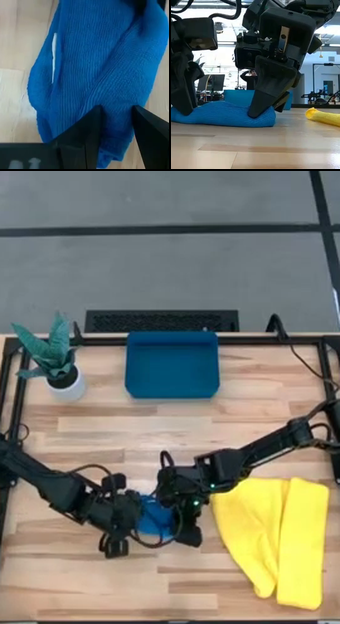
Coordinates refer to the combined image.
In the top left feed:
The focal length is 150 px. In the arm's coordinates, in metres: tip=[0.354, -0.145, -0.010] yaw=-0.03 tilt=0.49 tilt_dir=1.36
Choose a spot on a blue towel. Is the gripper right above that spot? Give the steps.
Blue towel: pixel (104, 70)
Where the gripper would land: (115, 112)
Error right in the image ≈ -0.008 m
Error up in the image ≈ 0.031 m
Image right, in the arm's axes = (cos(yaw), sin(yaw)) = (cos(-0.03), sin(-0.03)) = (1.000, -0.030)
Image up, in the arm's axes = (-sin(yaw), cos(yaw)) = (0.030, 1.000)
Move = error right × image right + error up × image up = -0.008 × (1.000, -0.030) + 0.031 × (0.030, 1.000) = (-0.007, 0.031) m
New position = tip + move = (0.354, -0.145) + (-0.007, 0.031) = (0.347, -0.114) m
Length of the move = √((-0.007)² + 0.031²) = 0.032 m
Lined up (within 0.02 m)? 0.032 ≥ 0.02, so no
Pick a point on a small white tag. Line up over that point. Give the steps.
Small white tag: pixel (53, 51)
Where the gripper would land: (115, 112)
Error right in the image ≈ -0.047 m
Error up in the image ≈ 0.048 m
Image right, in the arm's axes = (cos(yaw), sin(yaw)) = (cos(-0.03), sin(-0.03)) = (1.000, -0.030)
Image up, in the arm's axes = (-sin(yaw), cos(yaw)) = (0.030, 1.000)
Move = error right × image right + error up × image up = -0.047 × (1.000, -0.030) + 0.048 × (0.030, 1.000) = (-0.046, 0.049) m
New position = tip + move = (0.354, -0.145) + (-0.046, 0.049) = (0.308, -0.096) m
Length of the move = √((-0.046)² + 0.049²) = 0.067 m
Lined up before moving (within 0.02 m)? 0.067 ≥ 0.02, so no
